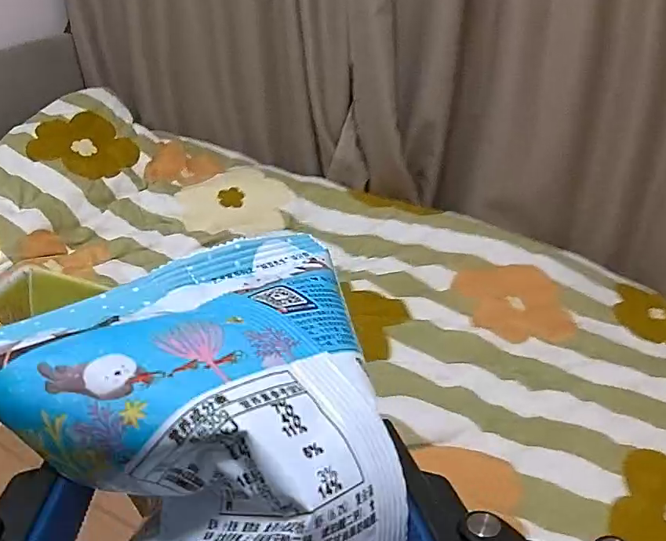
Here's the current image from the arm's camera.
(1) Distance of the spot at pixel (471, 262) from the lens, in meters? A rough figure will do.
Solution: 1.02 meters
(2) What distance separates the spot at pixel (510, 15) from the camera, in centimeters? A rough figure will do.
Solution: 99 centimeters
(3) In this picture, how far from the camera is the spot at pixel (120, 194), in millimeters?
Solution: 1067 millimeters
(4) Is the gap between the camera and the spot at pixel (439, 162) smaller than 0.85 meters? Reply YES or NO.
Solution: NO
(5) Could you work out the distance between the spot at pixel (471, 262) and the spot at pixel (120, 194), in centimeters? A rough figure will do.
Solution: 82 centimeters
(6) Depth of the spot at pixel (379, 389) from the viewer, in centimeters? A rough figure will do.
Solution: 70 centimeters
